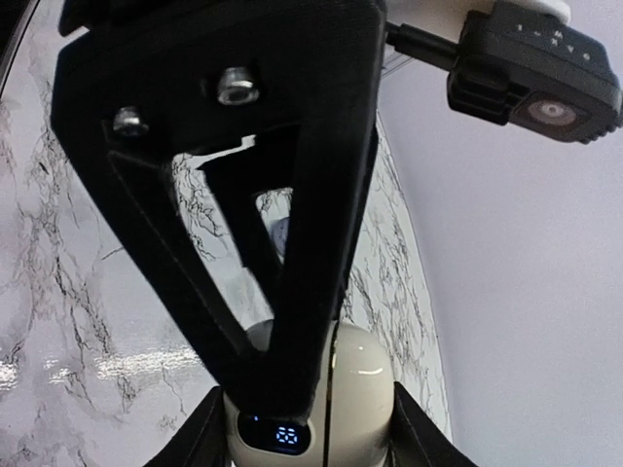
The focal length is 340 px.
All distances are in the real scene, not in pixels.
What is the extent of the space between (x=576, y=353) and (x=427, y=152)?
1.741ft

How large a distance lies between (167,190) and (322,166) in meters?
0.03

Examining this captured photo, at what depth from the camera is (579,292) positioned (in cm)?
46.8

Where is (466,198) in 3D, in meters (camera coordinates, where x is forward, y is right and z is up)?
(0.639, 0.339, 0.066)

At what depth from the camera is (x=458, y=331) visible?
62.9 centimetres

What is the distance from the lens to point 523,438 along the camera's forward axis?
496mm

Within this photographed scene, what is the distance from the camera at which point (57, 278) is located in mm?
207

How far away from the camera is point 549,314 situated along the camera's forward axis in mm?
505

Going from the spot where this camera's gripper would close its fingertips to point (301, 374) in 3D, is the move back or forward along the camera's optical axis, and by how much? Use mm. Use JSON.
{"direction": "back", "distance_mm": 28}

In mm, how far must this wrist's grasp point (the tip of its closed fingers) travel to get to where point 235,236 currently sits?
60

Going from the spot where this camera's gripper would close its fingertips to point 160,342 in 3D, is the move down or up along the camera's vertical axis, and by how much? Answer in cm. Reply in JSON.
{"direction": "down", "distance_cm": 4.2}

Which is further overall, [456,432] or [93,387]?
[456,432]

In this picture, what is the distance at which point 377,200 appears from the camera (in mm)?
604

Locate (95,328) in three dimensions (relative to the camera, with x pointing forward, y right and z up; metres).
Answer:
(0.219, -0.161, -0.075)

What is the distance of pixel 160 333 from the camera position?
0.26m

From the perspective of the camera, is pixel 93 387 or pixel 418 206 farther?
pixel 418 206

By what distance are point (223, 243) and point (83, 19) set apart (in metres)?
0.29

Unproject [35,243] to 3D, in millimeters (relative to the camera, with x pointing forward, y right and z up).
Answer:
(201, -205, -10)

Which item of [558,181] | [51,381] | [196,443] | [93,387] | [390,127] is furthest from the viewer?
[390,127]

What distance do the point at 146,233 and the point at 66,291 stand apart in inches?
8.47

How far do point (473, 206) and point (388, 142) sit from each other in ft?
0.84

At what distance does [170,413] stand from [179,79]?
0.27 metres

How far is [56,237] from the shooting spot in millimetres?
215

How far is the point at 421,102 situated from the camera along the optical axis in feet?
2.35

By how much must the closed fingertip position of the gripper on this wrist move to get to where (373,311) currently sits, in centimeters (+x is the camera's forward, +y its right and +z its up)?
(39.5, 10.4, -7.0)

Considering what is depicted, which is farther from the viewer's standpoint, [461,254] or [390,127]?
[390,127]

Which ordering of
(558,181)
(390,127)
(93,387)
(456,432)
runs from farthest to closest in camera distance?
(390,127)
(456,432)
(558,181)
(93,387)
